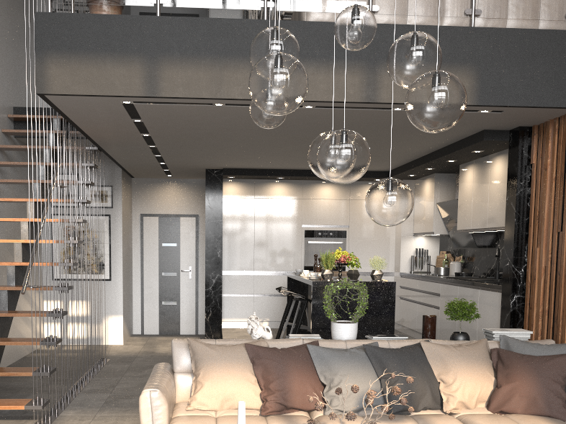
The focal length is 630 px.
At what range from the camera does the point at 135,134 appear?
6.62m

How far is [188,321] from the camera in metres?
10.6

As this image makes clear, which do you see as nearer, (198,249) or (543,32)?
(543,32)

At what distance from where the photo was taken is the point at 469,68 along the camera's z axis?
209 inches

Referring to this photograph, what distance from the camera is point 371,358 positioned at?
4397 millimetres

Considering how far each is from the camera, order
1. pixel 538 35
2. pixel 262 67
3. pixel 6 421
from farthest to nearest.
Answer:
pixel 538 35
pixel 6 421
pixel 262 67

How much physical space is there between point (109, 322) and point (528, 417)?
6.76 metres

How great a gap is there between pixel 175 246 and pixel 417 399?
23.1 feet

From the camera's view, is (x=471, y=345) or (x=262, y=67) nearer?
(x=262, y=67)

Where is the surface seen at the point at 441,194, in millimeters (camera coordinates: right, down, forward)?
(2181, -230, 8938)

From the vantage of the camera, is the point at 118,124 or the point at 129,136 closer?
the point at 118,124

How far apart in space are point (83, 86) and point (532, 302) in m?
4.32

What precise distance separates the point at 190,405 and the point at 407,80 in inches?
98.9

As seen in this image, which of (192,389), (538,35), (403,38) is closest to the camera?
(403,38)

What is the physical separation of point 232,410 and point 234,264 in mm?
5628

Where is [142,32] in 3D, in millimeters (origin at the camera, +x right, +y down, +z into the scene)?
(-1079, -1357, 5025)

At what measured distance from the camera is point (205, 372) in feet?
13.8

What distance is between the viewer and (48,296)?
30.3ft

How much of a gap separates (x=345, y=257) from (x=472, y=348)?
8.13 ft

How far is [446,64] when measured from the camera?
5282 mm

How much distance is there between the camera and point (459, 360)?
174 inches

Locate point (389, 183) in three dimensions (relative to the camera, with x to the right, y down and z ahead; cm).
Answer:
(51, -13, 312)

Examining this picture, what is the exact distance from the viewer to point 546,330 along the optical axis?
5654mm
